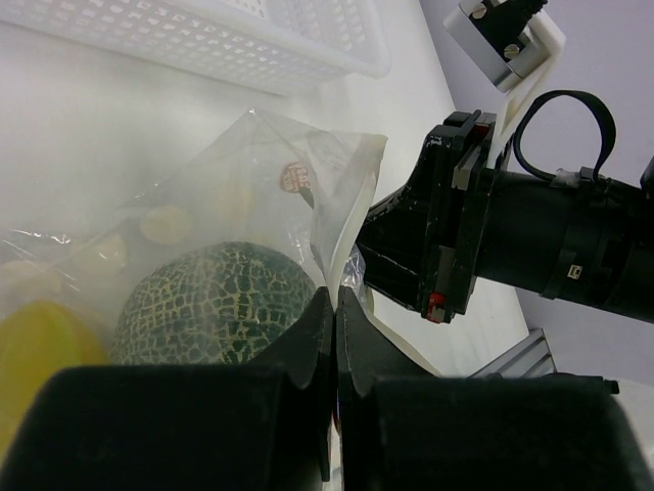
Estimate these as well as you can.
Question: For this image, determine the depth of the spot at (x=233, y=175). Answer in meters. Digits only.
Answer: 0.315

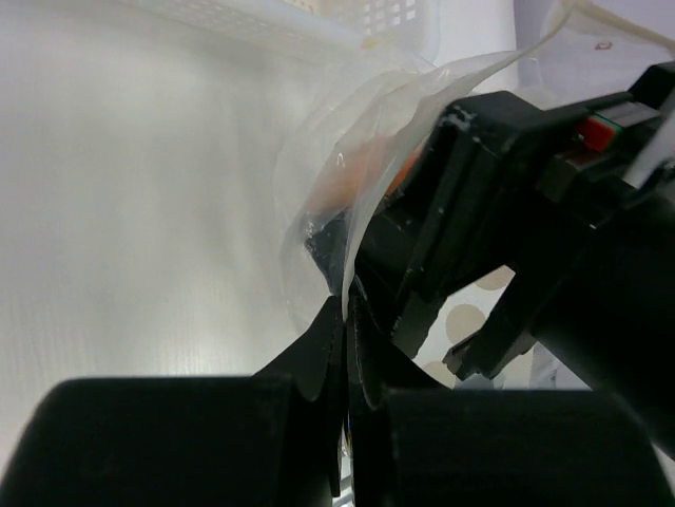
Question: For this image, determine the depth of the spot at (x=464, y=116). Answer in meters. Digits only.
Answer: 0.083

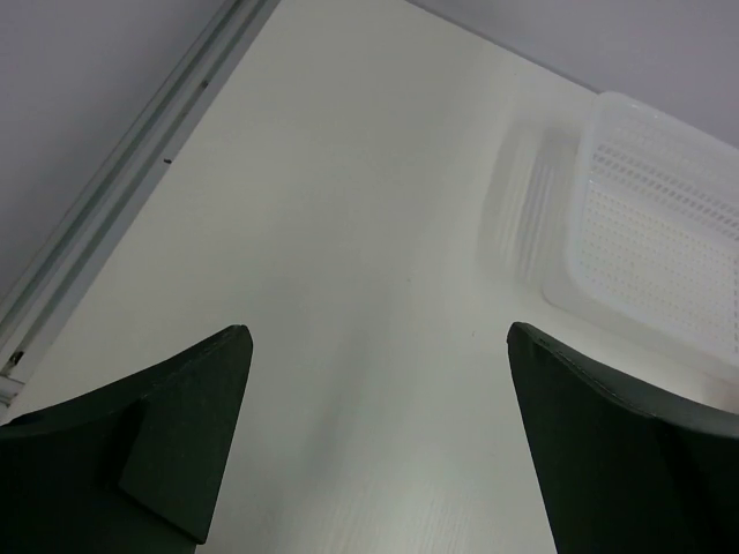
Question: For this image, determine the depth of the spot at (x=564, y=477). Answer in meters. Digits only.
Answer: 0.106

